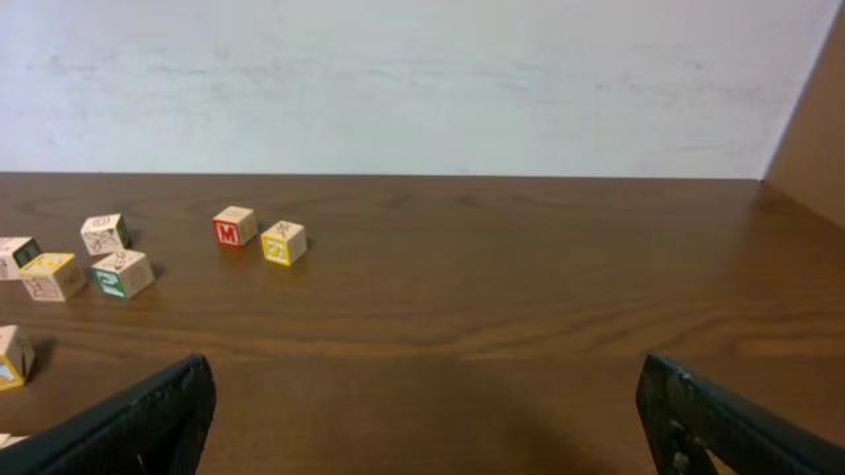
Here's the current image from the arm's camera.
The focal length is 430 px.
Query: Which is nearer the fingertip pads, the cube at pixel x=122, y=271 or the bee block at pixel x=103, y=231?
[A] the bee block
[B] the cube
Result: B
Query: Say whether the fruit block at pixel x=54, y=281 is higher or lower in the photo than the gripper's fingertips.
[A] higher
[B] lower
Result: A
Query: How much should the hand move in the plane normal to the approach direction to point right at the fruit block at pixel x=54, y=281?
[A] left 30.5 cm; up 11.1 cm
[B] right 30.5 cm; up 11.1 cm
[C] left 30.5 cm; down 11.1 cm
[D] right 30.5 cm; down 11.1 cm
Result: C
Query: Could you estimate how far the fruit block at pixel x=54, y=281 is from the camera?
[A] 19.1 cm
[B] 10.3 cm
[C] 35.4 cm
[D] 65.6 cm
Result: C
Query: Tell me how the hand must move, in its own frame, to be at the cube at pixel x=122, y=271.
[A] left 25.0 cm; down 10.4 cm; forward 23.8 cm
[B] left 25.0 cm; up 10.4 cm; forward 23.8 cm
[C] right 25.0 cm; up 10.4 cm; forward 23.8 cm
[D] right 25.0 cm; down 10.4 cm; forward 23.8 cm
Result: A
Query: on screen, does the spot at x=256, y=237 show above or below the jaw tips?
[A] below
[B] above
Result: B
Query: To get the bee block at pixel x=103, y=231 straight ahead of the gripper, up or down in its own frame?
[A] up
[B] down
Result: B
